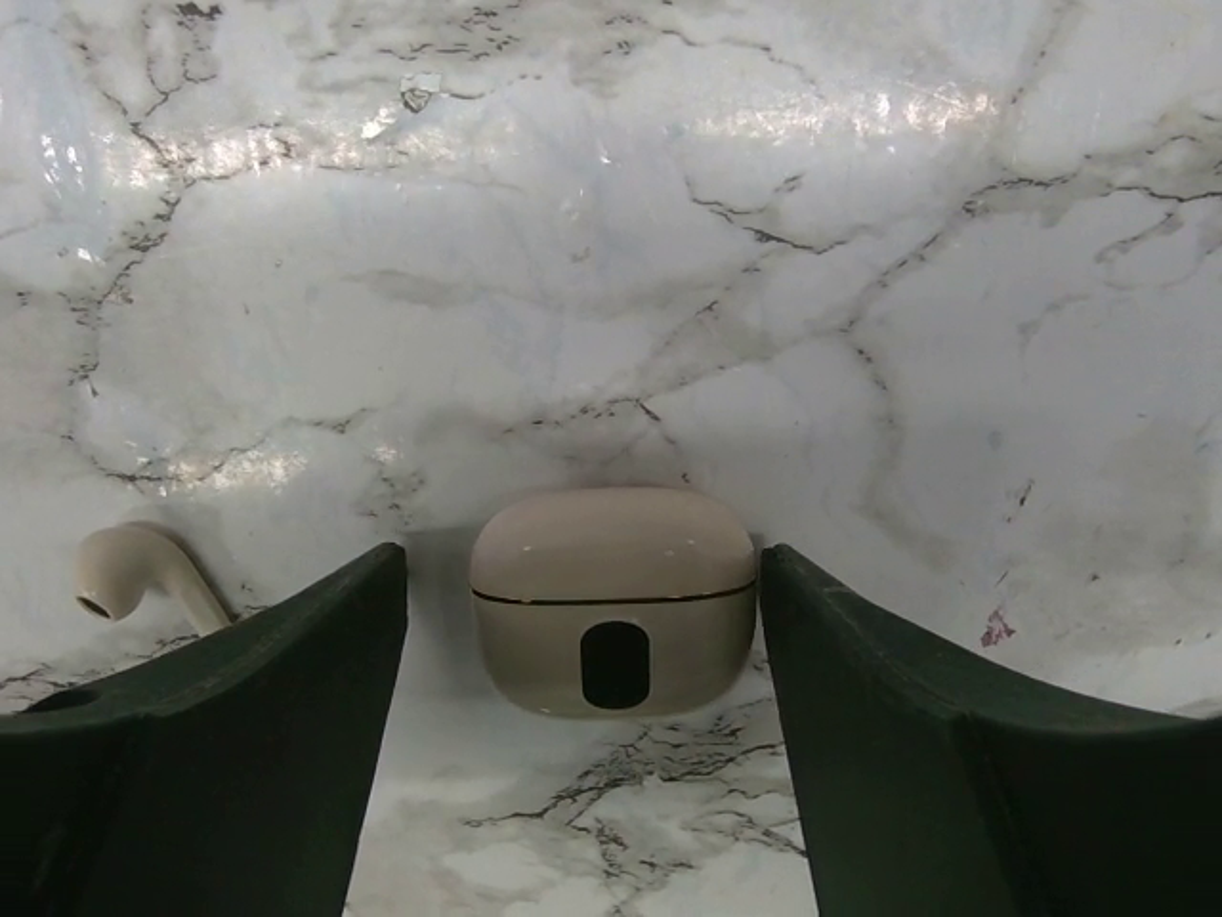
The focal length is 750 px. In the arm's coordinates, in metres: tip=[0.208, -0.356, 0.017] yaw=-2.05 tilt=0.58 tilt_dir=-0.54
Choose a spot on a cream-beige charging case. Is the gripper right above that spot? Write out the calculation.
Cream-beige charging case: at (613, 593)
Spot straight below the gripper: (584, 561)
Offset right in the image ≈ 0.006 m
Offset up in the image ≈ 0.002 m
Image right, in the arm's axes = (cos(yaw), sin(yaw)) = (cos(-2.05), sin(-2.05)) = (-0.461, -0.887)
Image up, in the arm's axes = (-sin(yaw), cos(yaw)) = (0.887, -0.461)
Move = offset right * image right + offset up * image up = 0.006 * (-0.461, -0.887) + 0.002 * (0.887, -0.461) = (-0.001, -0.006) m
Goal = tip + move = (0.208, -0.356) + (-0.001, -0.006) = (0.207, -0.362) m
Distance to move = sqrt((-0.001)^2 + (-0.006)^2) = 0.006 m
Lined up (within 0.02 m)? 0.006 < 0.02, so yes
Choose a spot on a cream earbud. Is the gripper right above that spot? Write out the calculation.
Cream earbud: at (125, 558)
Spot straight below the gripper: (584, 561)
Offset right in the image ≈ -0.088 m
Offset up in the image ≈ 0.004 m
Image right, in the arm's axes = (cos(yaw), sin(yaw)) = (cos(-2.05), sin(-2.05)) = (-0.461, -0.887)
Image up, in the arm's axes = (-sin(yaw), cos(yaw)) = (0.887, -0.461)
Move = offset right * image right + offset up * image up = -0.088 * (-0.461, -0.887) + 0.004 * (0.887, -0.461) = (0.044, 0.076) m
Goal = tip + move = (0.208, -0.356) + (0.044, 0.076) = (0.252, -0.280) m
Distance to move = sqrt(0.044^2 + 0.076^2) = 0.088 m
Lined up (within 0.02 m)? 0.088 >= 0.02, so no
